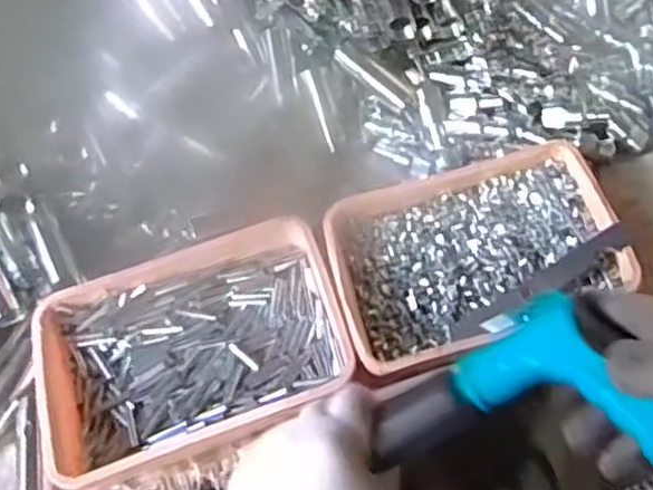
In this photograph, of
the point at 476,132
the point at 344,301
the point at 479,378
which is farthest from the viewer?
the point at 476,132

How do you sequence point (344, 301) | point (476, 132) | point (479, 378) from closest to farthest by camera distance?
point (479, 378), point (344, 301), point (476, 132)

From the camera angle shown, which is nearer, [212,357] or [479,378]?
[479,378]

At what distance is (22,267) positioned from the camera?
0.586m

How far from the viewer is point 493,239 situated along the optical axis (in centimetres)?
54.2

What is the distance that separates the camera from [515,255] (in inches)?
20.93

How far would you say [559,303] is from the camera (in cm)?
38.6

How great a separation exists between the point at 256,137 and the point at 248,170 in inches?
1.06

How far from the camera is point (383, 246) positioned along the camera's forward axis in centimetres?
55.0

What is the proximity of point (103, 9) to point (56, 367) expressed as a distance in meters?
0.282

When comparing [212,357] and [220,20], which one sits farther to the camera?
[220,20]

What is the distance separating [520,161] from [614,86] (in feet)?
0.348

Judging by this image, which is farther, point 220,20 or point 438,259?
point 220,20

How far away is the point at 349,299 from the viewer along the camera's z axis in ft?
1.705

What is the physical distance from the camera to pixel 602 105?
562mm

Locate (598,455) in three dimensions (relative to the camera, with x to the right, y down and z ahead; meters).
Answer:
(0.151, 0.117, 0.400)

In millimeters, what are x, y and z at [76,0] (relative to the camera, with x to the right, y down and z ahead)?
(-196, -196, 616)

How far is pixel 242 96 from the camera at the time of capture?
609 millimetres

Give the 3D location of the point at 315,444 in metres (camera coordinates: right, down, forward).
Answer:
(-0.004, 0.105, 0.403)

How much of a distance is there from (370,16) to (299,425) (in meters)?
0.349

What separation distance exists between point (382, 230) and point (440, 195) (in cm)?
5.2

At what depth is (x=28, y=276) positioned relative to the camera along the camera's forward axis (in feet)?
1.922

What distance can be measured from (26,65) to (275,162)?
203mm
